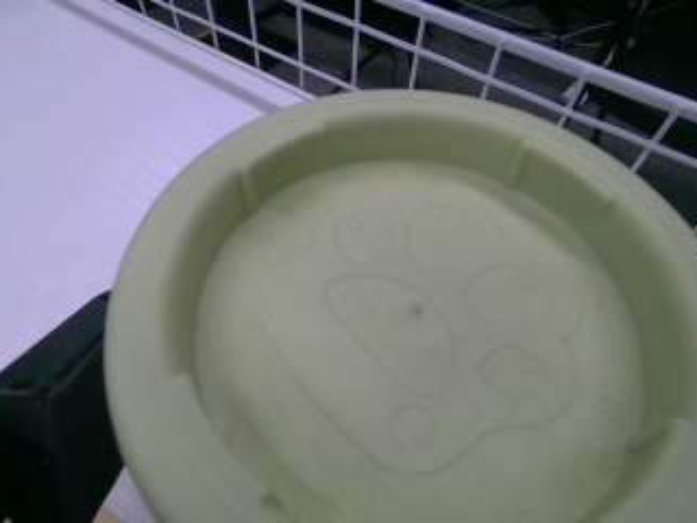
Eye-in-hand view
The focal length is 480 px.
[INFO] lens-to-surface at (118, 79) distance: 19.8 cm.
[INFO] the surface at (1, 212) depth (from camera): 15.3 cm.
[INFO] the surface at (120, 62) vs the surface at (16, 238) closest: The surface at (16, 238).
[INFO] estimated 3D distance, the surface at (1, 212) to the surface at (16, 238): 1.4 cm.
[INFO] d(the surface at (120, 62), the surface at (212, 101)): 5.1 cm.
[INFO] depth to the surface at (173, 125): 18.3 cm.
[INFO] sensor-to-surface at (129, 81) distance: 19.8 cm.
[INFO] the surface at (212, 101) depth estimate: 19.3 cm.
